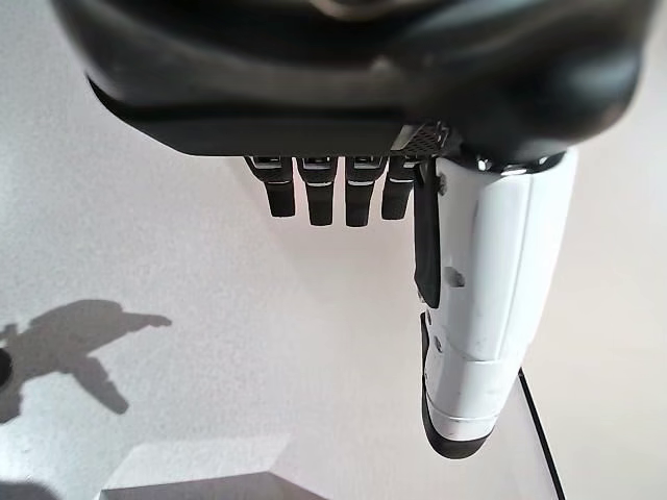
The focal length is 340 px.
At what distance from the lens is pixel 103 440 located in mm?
483

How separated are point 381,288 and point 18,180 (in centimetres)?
90.3

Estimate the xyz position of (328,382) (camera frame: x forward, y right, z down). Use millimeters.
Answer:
(812, -37, 328)

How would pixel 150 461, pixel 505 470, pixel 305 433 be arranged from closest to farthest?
1. pixel 150 461
2. pixel 305 433
3. pixel 505 470

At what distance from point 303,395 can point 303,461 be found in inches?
4.89

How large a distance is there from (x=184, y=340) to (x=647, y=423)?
1.518 m

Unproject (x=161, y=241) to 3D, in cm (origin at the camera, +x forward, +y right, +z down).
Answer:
(65.5, -35.3, -0.9)

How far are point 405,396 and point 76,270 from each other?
847 mm

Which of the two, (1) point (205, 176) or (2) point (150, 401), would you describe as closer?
(2) point (150, 401)

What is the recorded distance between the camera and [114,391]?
1.687ft

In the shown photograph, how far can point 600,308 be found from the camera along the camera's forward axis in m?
1.320

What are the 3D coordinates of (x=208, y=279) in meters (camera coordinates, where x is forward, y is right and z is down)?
(0.700, -0.279, 0.070)

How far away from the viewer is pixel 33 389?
0.452 meters

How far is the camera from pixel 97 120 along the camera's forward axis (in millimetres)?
659

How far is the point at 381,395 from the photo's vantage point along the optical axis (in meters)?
0.917

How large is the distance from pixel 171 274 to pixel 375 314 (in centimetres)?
60.2

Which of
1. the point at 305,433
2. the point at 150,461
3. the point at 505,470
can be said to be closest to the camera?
the point at 150,461

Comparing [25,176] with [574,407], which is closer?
[25,176]

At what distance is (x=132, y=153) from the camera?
68.3 centimetres

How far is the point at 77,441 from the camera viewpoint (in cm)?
46.3

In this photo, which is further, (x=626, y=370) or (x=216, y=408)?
(x=626, y=370)

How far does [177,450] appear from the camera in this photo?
1.780 ft

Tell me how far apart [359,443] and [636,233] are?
1295mm
